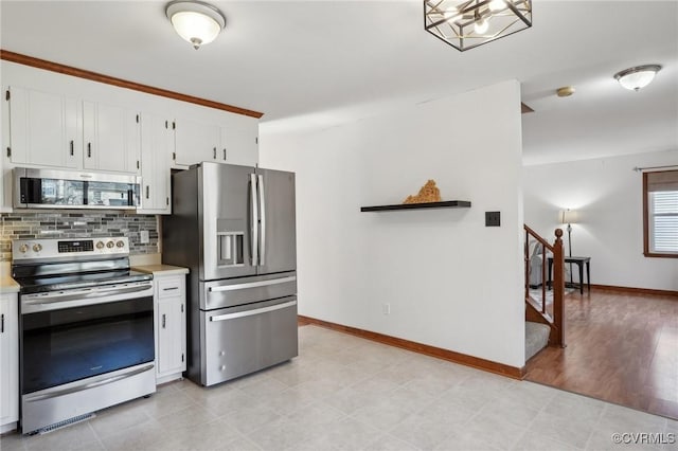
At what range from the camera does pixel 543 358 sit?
3.57 meters

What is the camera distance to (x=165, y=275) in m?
3.03

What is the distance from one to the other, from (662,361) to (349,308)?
2.99 metres

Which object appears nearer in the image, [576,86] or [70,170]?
[70,170]

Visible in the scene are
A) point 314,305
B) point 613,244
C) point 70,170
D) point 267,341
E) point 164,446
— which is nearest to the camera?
point 164,446

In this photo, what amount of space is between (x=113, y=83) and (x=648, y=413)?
178 inches

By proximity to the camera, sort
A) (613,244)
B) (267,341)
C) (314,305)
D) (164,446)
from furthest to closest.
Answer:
(613,244), (314,305), (267,341), (164,446)

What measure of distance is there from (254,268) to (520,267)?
2192 mm

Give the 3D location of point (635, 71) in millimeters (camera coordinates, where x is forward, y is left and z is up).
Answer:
(2932, -2247, 1170)

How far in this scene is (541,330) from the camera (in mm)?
3828

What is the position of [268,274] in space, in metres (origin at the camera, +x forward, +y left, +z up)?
(3.37, 0.62, -0.43)

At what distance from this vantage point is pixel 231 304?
3125 millimetres

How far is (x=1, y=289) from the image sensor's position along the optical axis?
7.50 ft

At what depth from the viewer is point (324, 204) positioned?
4773 mm

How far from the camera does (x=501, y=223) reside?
3.22 m

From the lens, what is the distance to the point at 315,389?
3.00 metres

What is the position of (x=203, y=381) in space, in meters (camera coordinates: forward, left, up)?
(3.00, 1.05, -1.22)

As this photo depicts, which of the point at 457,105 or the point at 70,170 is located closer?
the point at 70,170

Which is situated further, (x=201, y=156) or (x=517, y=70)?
(x=201, y=156)

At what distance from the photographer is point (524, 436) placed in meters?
2.30

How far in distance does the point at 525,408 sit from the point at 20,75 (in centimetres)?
413

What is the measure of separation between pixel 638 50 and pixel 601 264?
5.65 m

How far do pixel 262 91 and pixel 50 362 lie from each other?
8.25ft
